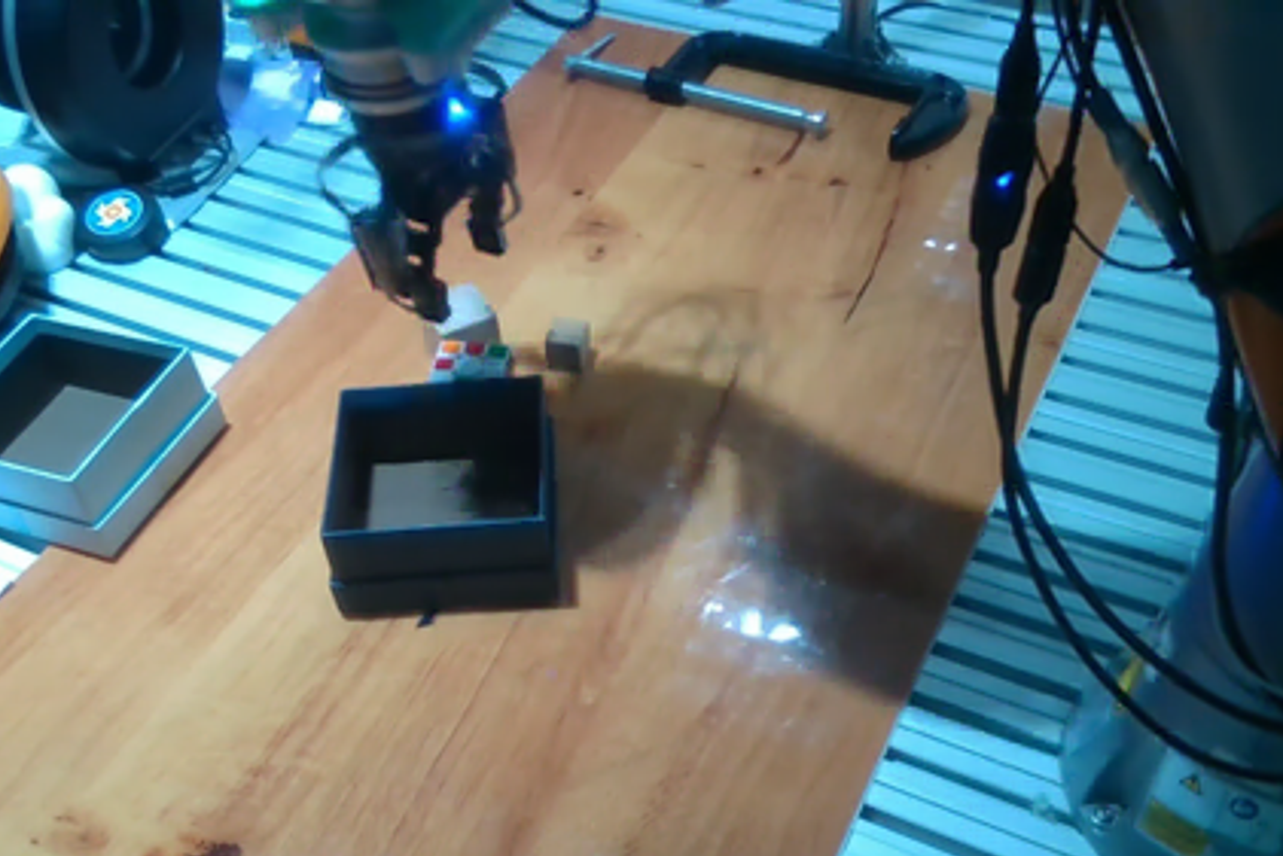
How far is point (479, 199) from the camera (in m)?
0.952
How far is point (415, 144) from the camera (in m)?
0.831
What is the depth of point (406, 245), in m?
0.897
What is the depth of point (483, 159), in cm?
94.7
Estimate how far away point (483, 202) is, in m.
0.952
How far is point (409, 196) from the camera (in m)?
0.863
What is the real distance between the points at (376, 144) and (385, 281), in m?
0.090
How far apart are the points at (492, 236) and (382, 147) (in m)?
0.147
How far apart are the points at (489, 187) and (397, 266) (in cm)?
9.3
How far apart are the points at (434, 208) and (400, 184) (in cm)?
3.0
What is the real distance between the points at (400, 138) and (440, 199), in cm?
5.7
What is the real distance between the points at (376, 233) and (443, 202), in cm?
5.4
